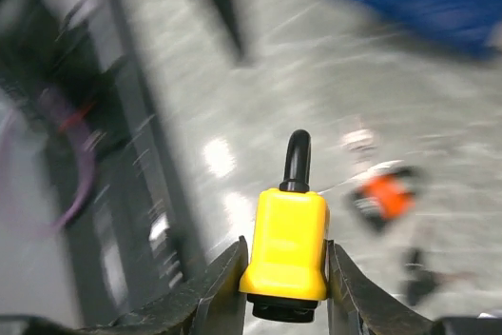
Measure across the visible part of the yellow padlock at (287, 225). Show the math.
Physical size ≈ 2.4 cm
Edge pixels: (255, 225), (327, 226)
Apparent size = √((327 − 255)² + (226 − 225)²) = 72 px
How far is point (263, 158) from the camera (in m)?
0.406
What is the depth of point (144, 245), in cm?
40.3
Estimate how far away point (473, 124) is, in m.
0.376
